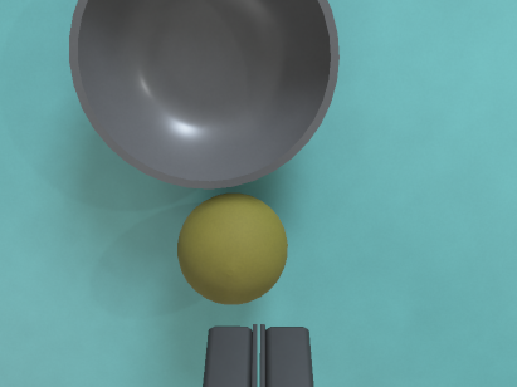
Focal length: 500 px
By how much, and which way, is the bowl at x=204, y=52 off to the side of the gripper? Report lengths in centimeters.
Left 2.2 centimeters.
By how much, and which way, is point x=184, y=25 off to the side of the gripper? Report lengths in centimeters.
Left 2.9 centimeters.
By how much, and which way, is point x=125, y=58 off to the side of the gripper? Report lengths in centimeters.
Left 5.1 centimeters.
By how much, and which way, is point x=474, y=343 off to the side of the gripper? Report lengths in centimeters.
Right 9.8 centimeters.
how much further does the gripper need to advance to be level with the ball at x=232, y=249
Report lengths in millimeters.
55 millimeters.
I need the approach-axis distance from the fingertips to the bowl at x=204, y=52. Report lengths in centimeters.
11.5 centimeters.
